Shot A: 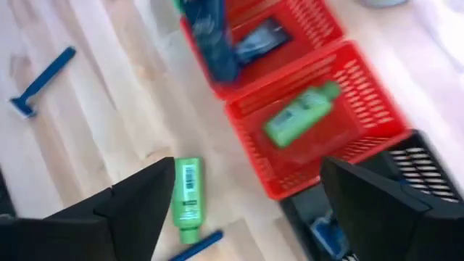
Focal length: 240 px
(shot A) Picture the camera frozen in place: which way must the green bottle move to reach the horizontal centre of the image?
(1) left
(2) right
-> (1)
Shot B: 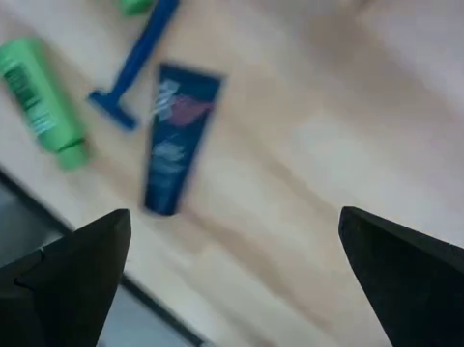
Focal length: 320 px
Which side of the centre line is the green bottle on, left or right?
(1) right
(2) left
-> (2)
